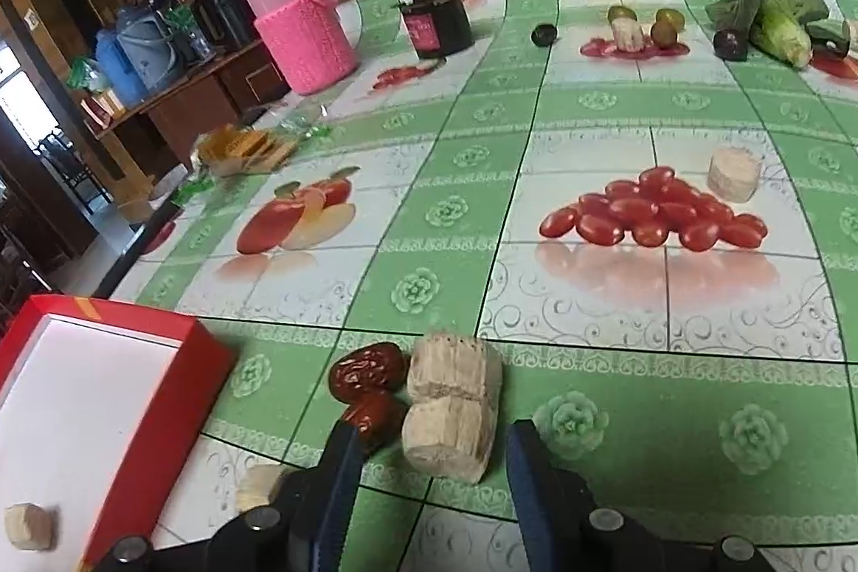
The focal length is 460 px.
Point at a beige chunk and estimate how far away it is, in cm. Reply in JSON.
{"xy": [445, 432], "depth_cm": 11.6}
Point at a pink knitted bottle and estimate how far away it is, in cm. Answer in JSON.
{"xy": [302, 35], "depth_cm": 36.2}
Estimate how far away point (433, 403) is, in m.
0.122
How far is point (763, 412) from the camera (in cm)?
10.7
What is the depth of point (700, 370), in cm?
12.4
